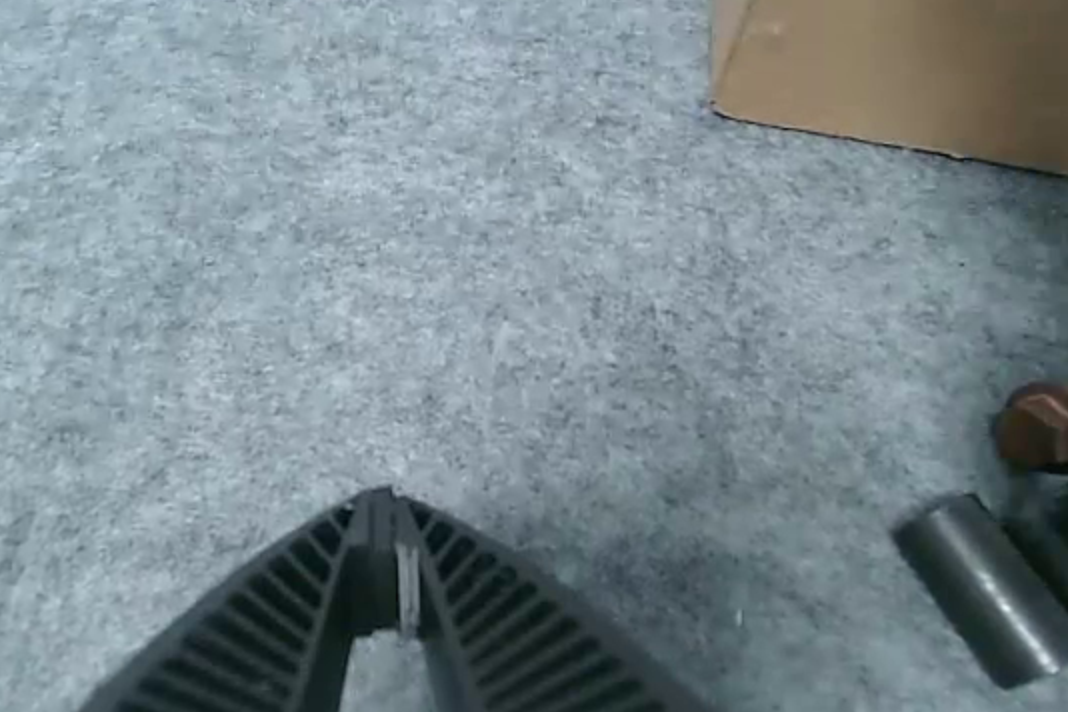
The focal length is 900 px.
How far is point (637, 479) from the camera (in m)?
0.195
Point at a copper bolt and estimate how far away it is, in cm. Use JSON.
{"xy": [1045, 421], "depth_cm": 19.0}
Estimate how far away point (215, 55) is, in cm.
25.0
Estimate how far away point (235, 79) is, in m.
0.247
